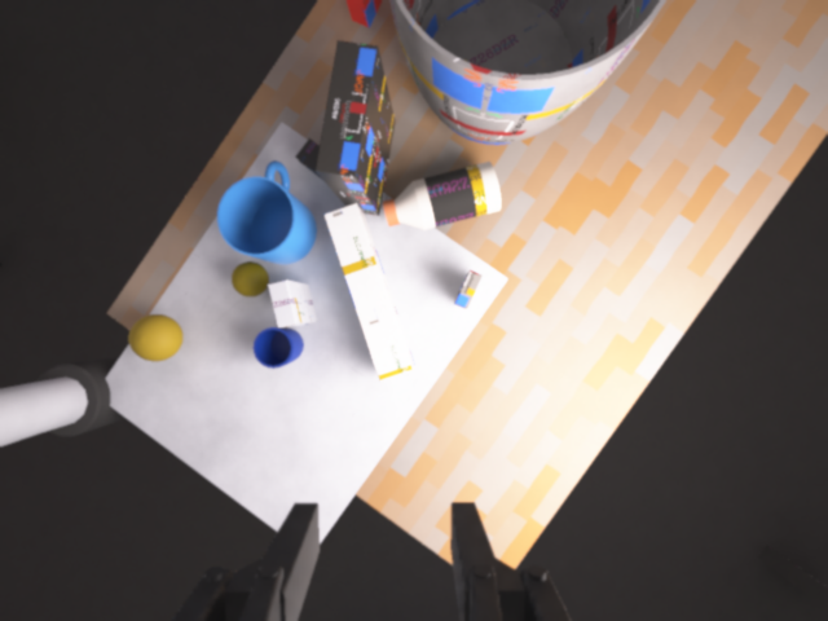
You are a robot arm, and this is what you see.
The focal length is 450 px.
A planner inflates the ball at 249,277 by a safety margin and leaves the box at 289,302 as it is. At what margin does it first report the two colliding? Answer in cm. 2.4 cm
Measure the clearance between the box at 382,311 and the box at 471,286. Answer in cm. 6.7 cm
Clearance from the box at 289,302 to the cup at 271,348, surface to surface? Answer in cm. 0.7 cm
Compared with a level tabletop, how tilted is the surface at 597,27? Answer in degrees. 78°
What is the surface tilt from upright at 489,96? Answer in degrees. 1°
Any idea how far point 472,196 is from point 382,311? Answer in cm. 16.1 cm
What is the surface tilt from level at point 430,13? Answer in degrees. 76°
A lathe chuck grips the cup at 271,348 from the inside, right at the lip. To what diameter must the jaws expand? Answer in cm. 4.1 cm
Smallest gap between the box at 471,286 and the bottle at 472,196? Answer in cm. 6.1 cm
